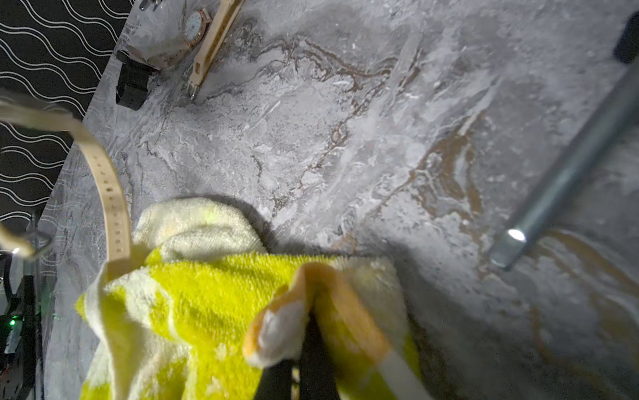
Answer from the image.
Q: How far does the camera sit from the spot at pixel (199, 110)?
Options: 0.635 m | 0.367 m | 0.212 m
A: 0.212 m
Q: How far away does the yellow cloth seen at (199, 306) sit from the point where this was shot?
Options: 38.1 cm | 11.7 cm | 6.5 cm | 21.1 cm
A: 11.7 cm
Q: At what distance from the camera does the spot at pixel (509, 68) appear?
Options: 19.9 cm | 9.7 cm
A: 9.7 cm
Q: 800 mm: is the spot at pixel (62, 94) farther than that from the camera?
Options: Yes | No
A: No
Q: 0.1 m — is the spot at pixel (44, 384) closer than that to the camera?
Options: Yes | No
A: No
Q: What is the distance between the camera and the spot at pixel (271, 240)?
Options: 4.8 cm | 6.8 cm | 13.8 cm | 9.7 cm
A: 13.8 cm
